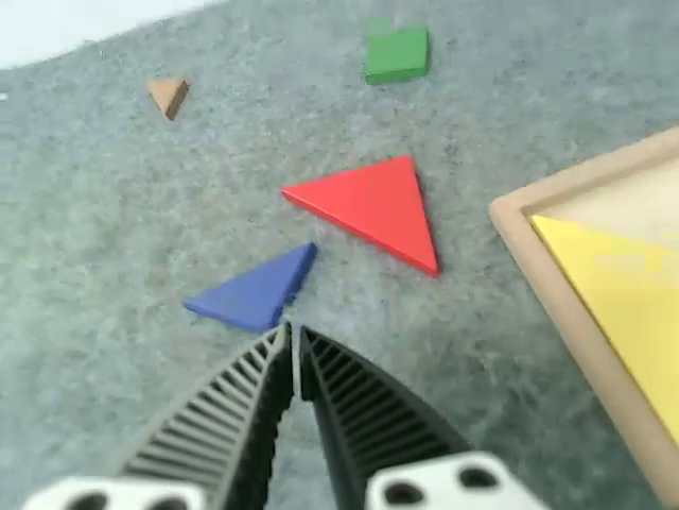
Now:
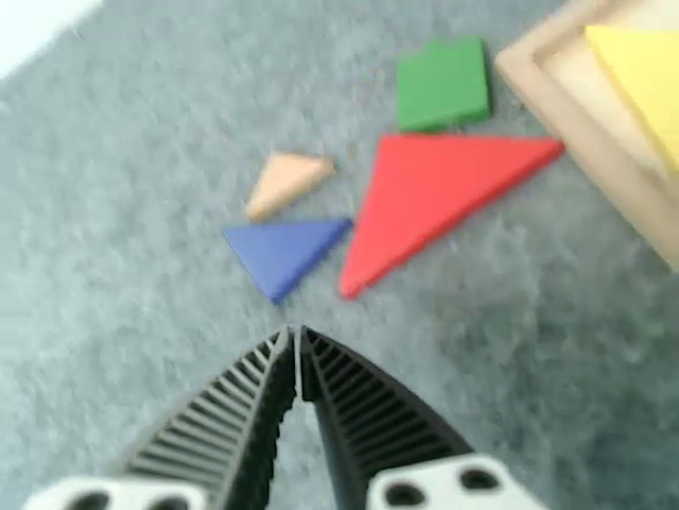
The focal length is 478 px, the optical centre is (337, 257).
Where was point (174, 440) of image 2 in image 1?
on the gripper
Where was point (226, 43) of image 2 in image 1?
[251, 108]
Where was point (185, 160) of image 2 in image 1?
[183, 202]
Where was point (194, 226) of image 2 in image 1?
[176, 267]
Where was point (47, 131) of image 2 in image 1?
[45, 131]
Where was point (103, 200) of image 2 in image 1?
[87, 215]
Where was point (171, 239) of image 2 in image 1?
[149, 273]
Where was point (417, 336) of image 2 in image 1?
hidden
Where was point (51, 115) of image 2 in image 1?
[54, 117]
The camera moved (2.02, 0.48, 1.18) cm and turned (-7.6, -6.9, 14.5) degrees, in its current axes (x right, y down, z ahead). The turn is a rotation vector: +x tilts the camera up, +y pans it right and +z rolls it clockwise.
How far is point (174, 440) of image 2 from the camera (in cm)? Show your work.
In image 1: it moves with the camera, so can't triangulate
Depth by eye ≈ 8.5 cm
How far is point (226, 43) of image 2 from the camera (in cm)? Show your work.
In image 1: (251, 108)
Lens distortion: small
With the camera's turn undone = (251, 108) rotated by (7.6, 6.9, -14.5) degrees = (263, 60)
Disparity in x = 263 - 226 = 37 px
Pixels from centre = 263 - 337 = -74 px
Depth = (focal length * move right - pixels from centre * move ahead) / disparity = (478 * 2.02 - (-74) * 1.18) / 37 = (965.56 - (-87.32)) / 37 = 1052.88 / 37 = 28.5 cm
